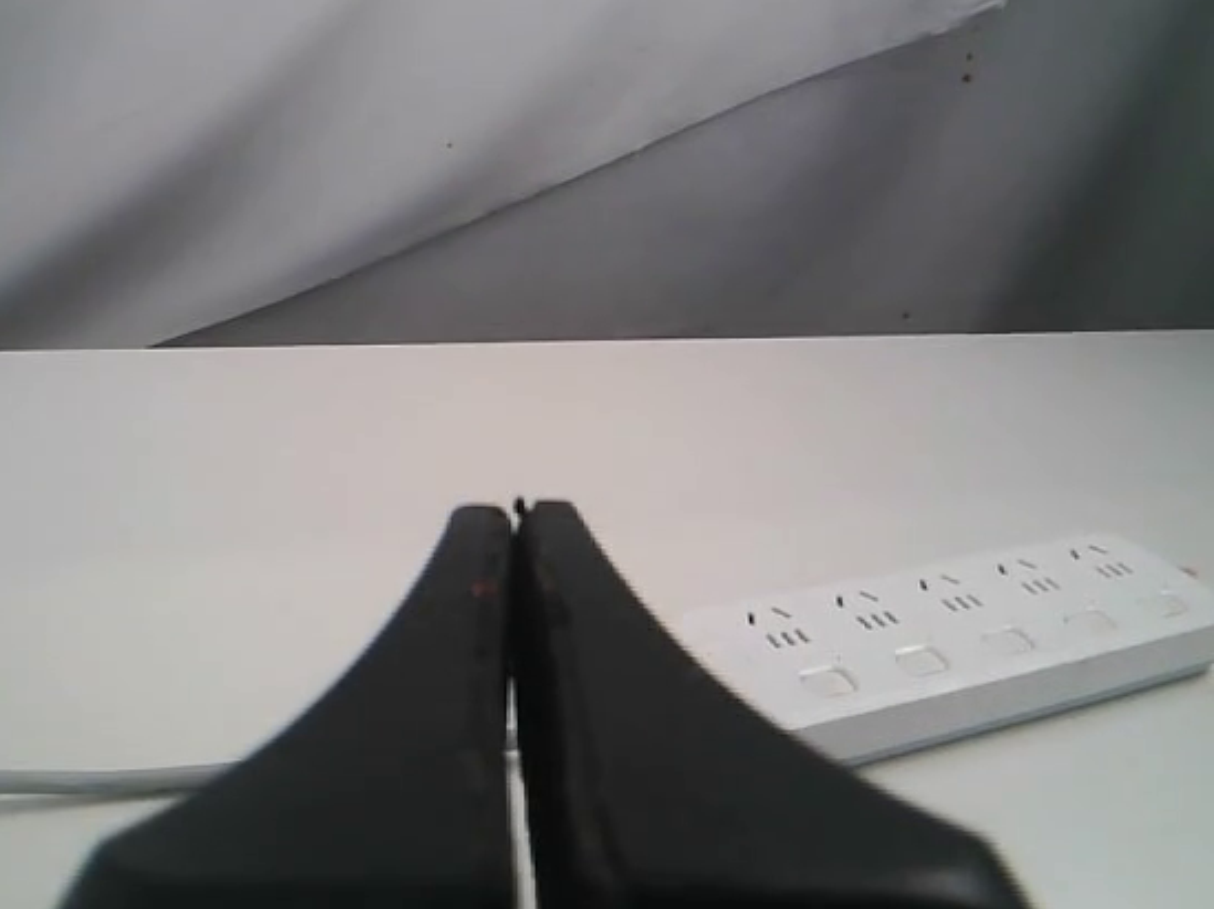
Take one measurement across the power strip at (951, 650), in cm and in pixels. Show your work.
Actual size ≈ 7.4 cm
Edges: (934, 565), (968, 735)
Apparent size = √((968 - 934)² + (735 - 565)²) = 173 px
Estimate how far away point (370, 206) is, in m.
0.896
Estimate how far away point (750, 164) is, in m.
0.979
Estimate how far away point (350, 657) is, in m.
0.435
